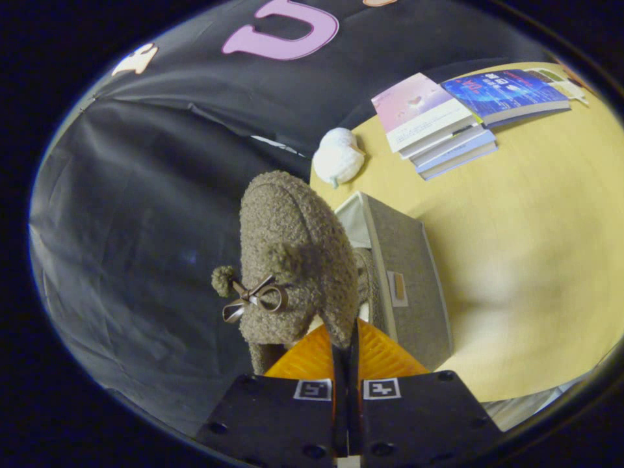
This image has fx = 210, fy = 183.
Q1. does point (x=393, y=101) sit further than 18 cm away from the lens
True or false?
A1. true

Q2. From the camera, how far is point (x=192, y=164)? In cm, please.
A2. 59.9 cm

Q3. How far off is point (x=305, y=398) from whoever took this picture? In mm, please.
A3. 54 mm

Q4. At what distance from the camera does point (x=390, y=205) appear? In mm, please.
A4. 409 mm

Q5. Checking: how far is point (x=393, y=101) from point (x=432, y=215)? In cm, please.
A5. 29.7 cm

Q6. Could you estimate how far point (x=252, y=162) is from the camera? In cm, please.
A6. 73.0 cm

